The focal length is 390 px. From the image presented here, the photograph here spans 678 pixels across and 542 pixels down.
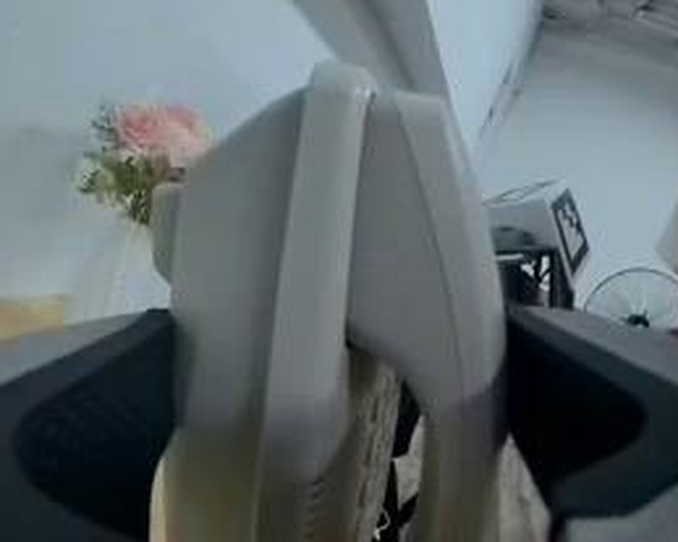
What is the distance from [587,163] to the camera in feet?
8.719

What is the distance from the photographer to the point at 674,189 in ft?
7.973

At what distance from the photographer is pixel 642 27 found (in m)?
2.097

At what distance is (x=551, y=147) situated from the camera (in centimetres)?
274.4

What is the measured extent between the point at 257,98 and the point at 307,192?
2.120ft

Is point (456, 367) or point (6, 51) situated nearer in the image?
point (456, 367)

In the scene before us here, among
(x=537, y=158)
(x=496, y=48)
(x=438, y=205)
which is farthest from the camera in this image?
(x=537, y=158)

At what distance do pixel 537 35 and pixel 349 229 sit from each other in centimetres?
357.7

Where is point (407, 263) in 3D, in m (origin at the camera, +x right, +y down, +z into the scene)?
(0.016, -0.002, 0.096)

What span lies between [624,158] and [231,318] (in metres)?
3.358

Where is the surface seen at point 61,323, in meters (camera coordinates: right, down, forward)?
(-0.377, 0.096, 0.513)

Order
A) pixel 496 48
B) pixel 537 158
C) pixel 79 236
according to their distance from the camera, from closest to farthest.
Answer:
pixel 79 236 < pixel 496 48 < pixel 537 158

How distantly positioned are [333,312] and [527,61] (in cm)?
346.6

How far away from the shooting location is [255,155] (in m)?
0.098

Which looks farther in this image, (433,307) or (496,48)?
(496,48)

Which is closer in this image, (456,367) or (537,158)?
(456,367)

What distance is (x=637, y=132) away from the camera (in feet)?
8.120

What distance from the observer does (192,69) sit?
50.0cm

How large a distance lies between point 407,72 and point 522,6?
3.619 ft

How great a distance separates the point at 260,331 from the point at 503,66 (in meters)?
2.305

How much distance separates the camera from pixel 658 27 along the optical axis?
6.296ft

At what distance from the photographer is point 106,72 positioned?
397 millimetres

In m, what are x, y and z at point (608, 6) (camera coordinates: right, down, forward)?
(1.992, -1.732, 2.045)
